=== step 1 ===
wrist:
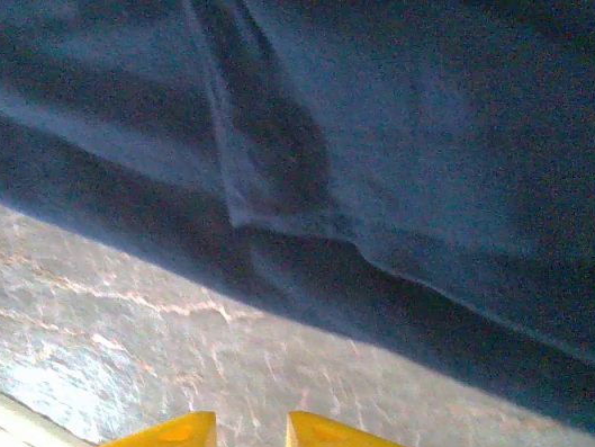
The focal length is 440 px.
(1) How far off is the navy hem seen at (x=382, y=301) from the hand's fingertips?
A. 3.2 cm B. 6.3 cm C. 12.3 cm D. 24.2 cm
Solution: B. 6.3 cm
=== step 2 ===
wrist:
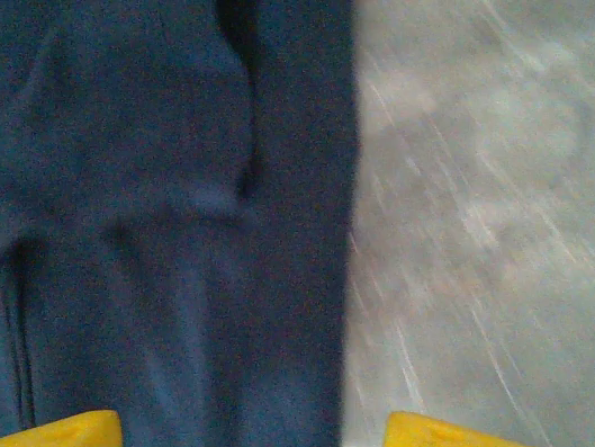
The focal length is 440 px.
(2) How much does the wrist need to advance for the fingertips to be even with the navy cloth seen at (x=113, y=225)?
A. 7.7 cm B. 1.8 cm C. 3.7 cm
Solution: A. 7.7 cm
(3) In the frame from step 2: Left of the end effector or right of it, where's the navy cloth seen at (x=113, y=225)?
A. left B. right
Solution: A. left
